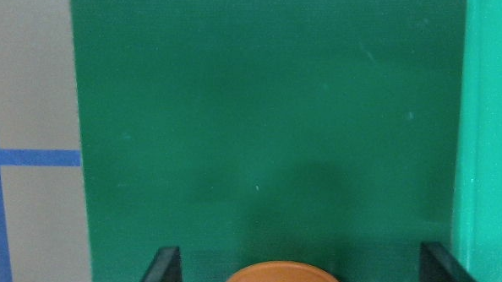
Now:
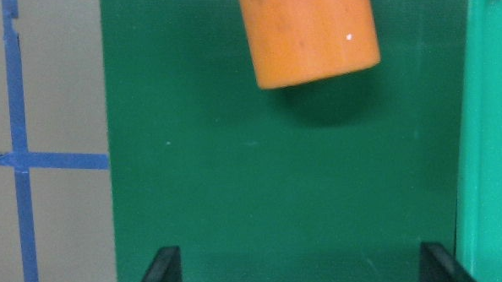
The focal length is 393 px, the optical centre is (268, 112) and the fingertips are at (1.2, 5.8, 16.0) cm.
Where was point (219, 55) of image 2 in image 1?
[200, 49]
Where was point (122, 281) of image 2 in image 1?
out of view
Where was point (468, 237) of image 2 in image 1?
[463, 230]
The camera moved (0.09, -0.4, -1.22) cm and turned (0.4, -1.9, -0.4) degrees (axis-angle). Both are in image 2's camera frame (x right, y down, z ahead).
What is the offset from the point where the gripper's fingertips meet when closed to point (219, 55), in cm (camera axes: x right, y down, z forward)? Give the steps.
Same point in image 1: (200, 49)
Lens distortion: small
With the camera's turn undone = (200, 49) rotated by (-0.4, 1.9, 0.4) degrees = (214, 52)
Parallax in x = 214 - 219 = -5 px, too small to triangulate
Depth ≈ 16.9 cm
Right of the camera = (x - centre x) · depth / focal length = (219 - 268) · 16.9 / 393 = -2.1 cm
Down from the camera = (y - centre y) · depth / focal length = (55 - 112) · 16.9 / 393 = -2.5 cm
Offset = (right, down, depth) - fingertips = (-2.1, -2.5, 16.9) - (1.2, 5.8, 16.0) = (-3.3, -8.3, 0.9) cm
Would the fingertips close on that exact spot? no
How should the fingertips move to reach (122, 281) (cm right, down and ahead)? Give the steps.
Same point in image 1: out of view, so can't triangulate
Depth ≈ 18.1 cm
Right of the camera = (x - centre x) · depth / focal length = (122 - 268) · 18.1 / 393 = -6.7 cm
Down from the camera = (y - centre y) · depth / focal length = (281 - 112) · 18.1 / 393 = 7.8 cm
Offset = (right, down, depth) - fingertips = (-6.7, 7.8, 18.1) - (1.2, 5.8, 16.0) = (-7.9, 2.0, 2.1) cm
Would the fingertips close on that exact spot? no
